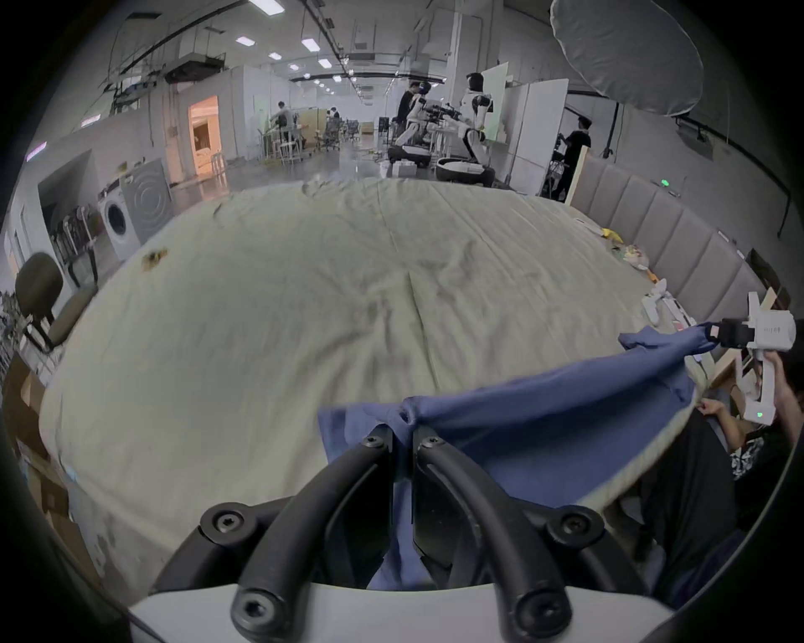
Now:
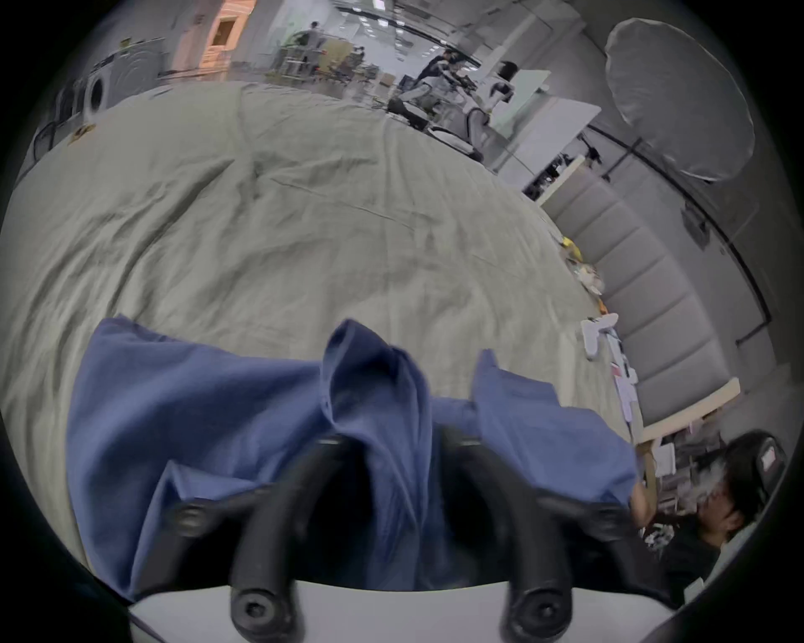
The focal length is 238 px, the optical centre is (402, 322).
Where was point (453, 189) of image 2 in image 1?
[525, 238]
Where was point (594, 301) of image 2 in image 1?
[645, 275]
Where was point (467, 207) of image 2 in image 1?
[541, 250]
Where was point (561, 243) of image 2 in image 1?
[603, 235]
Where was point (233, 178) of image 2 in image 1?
[426, 290]
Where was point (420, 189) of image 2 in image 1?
[513, 252]
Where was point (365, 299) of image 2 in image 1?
[545, 342]
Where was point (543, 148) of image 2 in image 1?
[542, 140]
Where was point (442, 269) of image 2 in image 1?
[561, 308]
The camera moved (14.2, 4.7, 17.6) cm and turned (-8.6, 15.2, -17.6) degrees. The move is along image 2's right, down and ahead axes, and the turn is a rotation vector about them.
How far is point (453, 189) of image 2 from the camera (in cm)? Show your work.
Match in image 1: (525, 238)
Lens distortion: too large to triangulate
Depth by eye ≈ 44.0 cm
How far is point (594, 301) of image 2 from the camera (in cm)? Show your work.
Match in image 1: (645, 275)
Lens distortion: too large to triangulate
Depth by eye ≈ 62.5 cm
